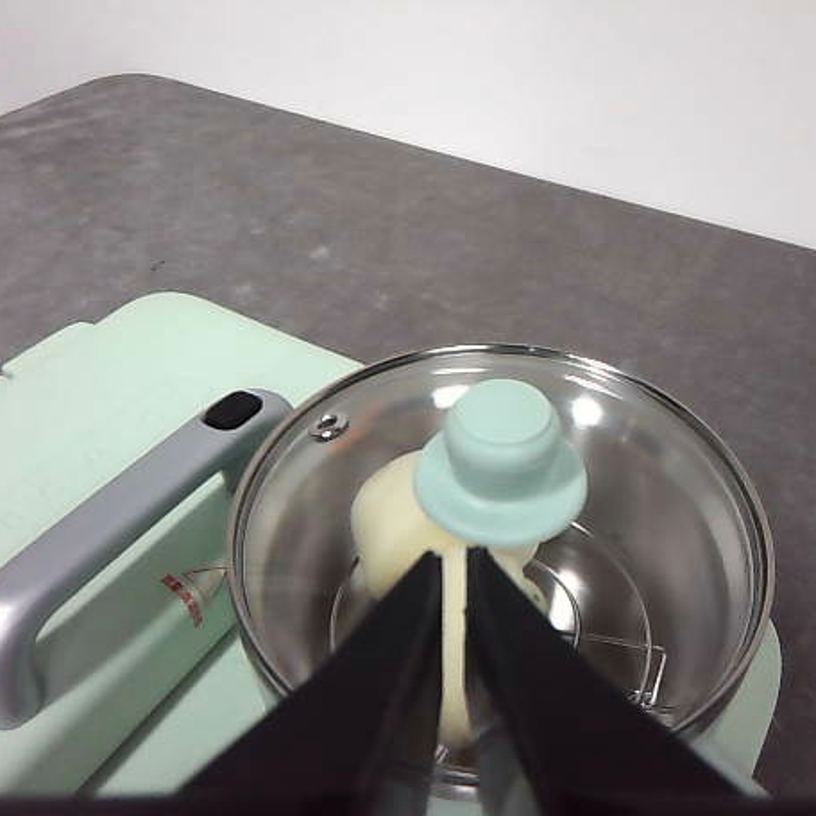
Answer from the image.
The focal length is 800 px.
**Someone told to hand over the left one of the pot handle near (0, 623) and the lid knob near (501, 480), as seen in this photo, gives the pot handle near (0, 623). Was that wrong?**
No

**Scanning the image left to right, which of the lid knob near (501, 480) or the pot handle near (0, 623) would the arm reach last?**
The lid knob

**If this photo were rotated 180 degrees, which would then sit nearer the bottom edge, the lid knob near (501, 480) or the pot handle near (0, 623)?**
The lid knob

